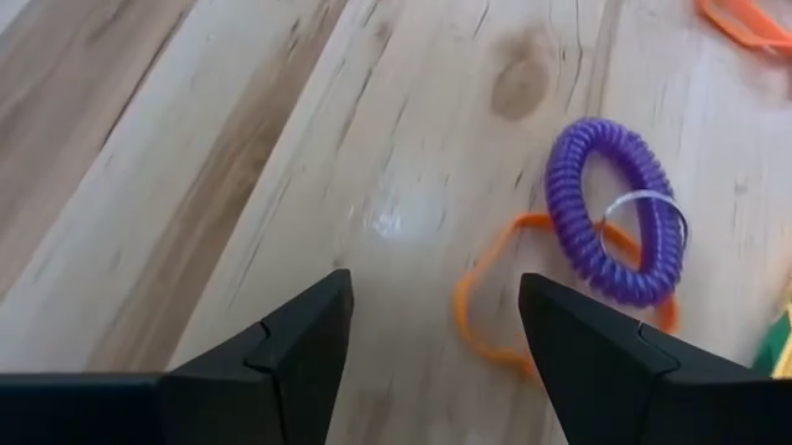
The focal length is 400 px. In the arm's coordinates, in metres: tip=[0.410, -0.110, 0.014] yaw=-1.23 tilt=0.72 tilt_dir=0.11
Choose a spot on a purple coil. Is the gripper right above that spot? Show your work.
Purple coil: at (639, 288)
Where the gripper would land: (435, 295)
Error right in the image ~ 0.049 m
Error up in the image ~ 0.000 m
Image right, in the arm's axes = (cos(yaw), sin(yaw)) = (cos(-1.23), sin(-1.23)) = (0.334, -0.942)
Image up, in the arm's axes = (-sin(yaw), cos(yaw)) = (0.942, 0.334)
Move = error right * image right + error up * image up = 0.049 * (0.334, -0.942) + 0.000 * (0.942, 0.334) = (0.016, -0.046) m
New position = tip + move = (0.410, -0.110) + (0.016, -0.046) = (0.426, -0.156) m
Distance to move = sqrt(0.016**2 + (-0.046)**2) = 0.049 m
Lined up (within 0.02 m)? 0.049 >= 0.02, so no
